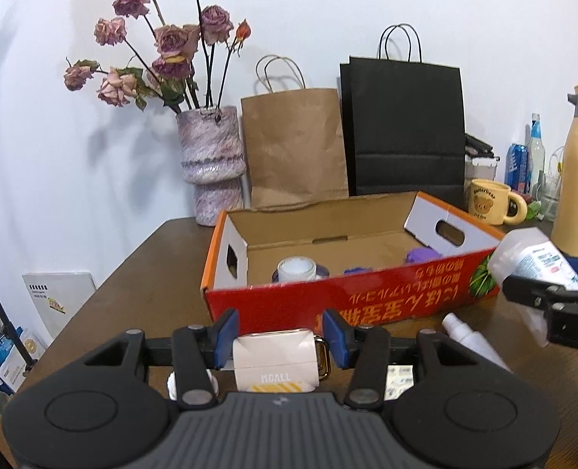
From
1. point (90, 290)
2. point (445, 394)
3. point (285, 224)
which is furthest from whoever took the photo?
point (90, 290)

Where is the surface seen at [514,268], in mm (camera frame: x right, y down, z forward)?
(164, 23, 158)

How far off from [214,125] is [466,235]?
46.5cm

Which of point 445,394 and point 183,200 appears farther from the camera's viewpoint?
point 183,200

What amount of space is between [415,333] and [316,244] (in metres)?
0.241

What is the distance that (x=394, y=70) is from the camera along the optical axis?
0.475 m

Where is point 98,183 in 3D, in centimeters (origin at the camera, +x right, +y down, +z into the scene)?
(-52.7, -14.7, 65.6)

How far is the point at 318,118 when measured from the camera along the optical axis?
55.4 cm

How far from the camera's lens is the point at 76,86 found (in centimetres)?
41.8

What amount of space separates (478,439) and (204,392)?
6.3 cm

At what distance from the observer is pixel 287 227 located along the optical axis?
452 mm

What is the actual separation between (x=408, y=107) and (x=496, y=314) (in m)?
0.424

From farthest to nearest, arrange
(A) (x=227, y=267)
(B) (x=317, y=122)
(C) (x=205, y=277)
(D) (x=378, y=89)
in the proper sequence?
1. (B) (x=317, y=122)
2. (D) (x=378, y=89)
3. (A) (x=227, y=267)
4. (C) (x=205, y=277)

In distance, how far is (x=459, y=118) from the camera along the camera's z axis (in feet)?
1.620

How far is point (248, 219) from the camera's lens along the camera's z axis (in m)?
0.438

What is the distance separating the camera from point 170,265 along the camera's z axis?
0.428 metres

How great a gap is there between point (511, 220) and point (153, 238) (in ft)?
2.471

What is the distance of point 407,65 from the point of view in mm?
469

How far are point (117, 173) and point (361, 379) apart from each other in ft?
2.554

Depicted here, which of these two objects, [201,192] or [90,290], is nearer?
[201,192]

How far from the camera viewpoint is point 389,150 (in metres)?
0.528

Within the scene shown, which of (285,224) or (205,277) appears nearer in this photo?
(205,277)

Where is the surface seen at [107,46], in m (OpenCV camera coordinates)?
(-0.472, -0.502, 0.513)
